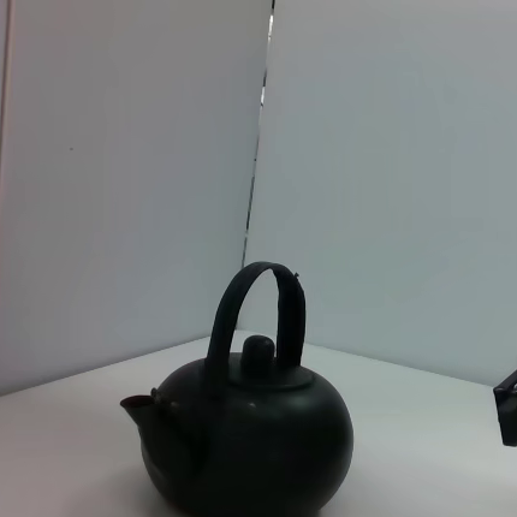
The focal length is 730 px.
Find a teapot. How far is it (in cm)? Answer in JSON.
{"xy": [247, 450], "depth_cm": 41.2}
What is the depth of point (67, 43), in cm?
60.5
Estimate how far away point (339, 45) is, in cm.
87.7
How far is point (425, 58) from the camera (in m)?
0.842
